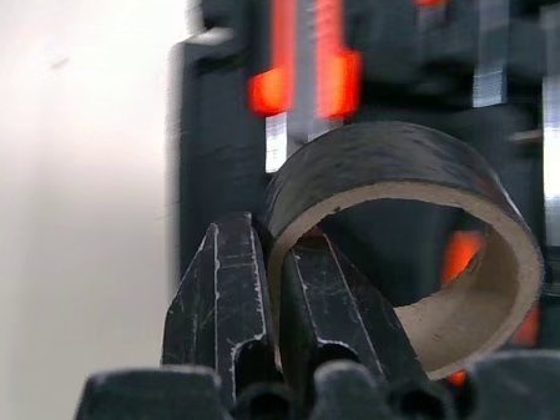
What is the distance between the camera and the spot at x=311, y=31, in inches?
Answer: 5.5 in
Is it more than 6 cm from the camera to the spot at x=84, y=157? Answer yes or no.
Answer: Yes
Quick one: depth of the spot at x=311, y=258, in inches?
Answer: 3.1 in
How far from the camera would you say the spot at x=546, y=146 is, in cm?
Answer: 15.1 cm
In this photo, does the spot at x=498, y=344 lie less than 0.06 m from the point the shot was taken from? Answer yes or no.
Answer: No
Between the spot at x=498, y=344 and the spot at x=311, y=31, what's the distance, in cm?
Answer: 9.2 cm
